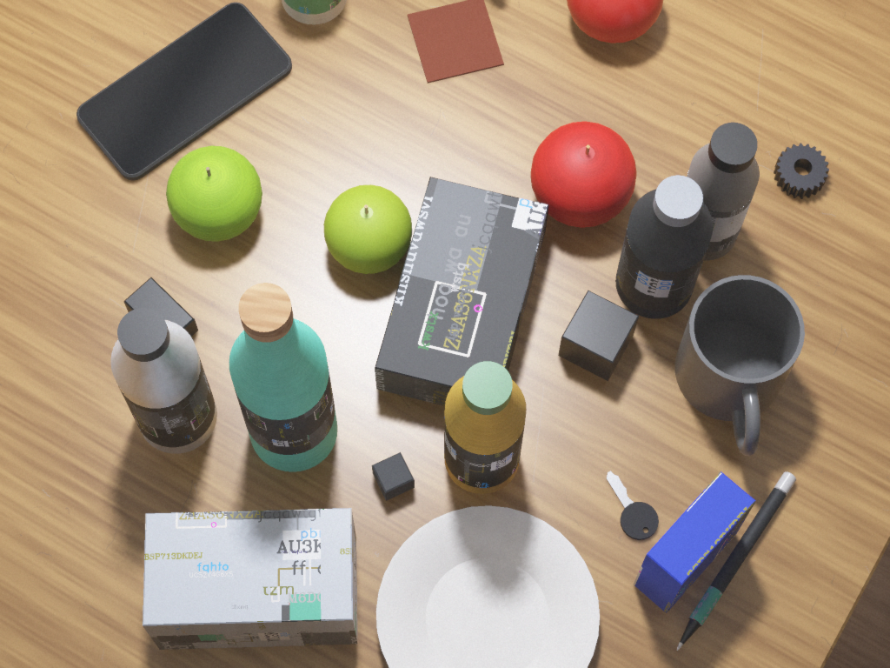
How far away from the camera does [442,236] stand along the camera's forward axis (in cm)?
129.3

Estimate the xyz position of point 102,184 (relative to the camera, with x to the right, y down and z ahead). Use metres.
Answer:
(-0.244, -0.106, 1.354)

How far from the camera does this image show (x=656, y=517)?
126.8 cm

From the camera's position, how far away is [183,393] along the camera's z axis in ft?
3.898

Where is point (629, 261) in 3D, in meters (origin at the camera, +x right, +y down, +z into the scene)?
(0.123, -0.048, 1.261)

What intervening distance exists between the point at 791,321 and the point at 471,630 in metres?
0.293

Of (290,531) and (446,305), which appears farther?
(446,305)

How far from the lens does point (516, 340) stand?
51.76 inches

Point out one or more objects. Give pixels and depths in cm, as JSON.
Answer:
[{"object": "bottle", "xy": [727, 183], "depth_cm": 123.0}, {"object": "box", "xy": [694, 542], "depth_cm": 117.8}]

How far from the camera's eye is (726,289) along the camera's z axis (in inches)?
49.47

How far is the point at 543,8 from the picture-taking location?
140.6 cm

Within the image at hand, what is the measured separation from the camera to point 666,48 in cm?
139.5

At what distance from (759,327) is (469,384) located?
0.264 metres

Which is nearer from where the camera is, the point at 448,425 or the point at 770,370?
the point at 448,425

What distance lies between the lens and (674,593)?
3.923 feet

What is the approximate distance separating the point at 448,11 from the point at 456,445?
1.215 feet

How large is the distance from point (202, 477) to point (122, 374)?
135 millimetres

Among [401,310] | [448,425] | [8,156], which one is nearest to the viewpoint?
[448,425]
